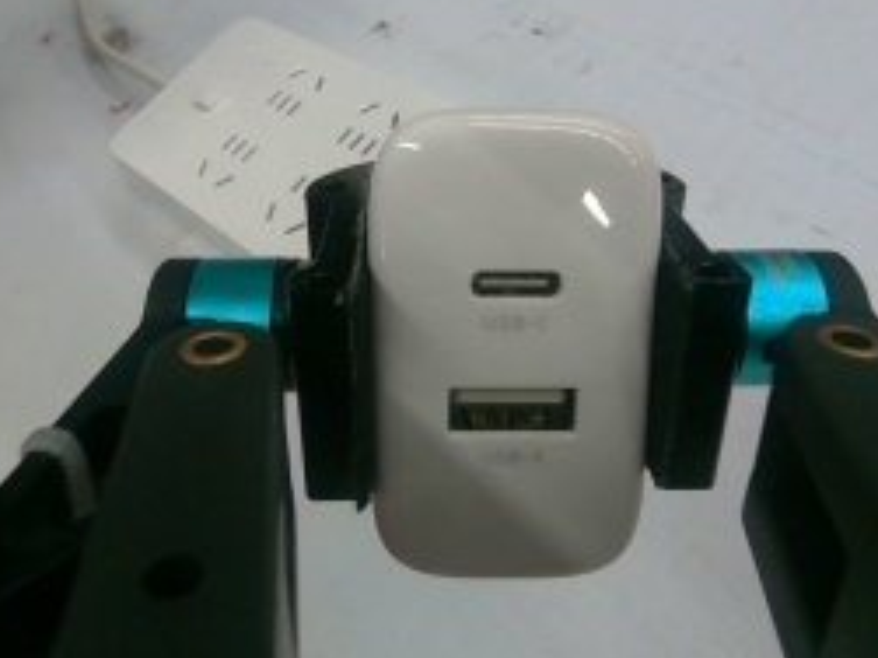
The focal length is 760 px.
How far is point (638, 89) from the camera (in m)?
0.292
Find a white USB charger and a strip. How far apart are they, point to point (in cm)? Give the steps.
White USB charger: at (515, 337), depth ≈ 9.3 cm
Strip: at (257, 138), depth ≈ 29.3 cm
Offset in the image plane ≈ 9.5 cm
Depth offset = 29.3 − 9.3 = 20.0 cm
Straight-line distance = √(offset in the image plane² + depth offset²) = √(9.5² + 20.0²) = 22.1 cm
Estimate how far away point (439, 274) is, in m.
0.092
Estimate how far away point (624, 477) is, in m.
0.096
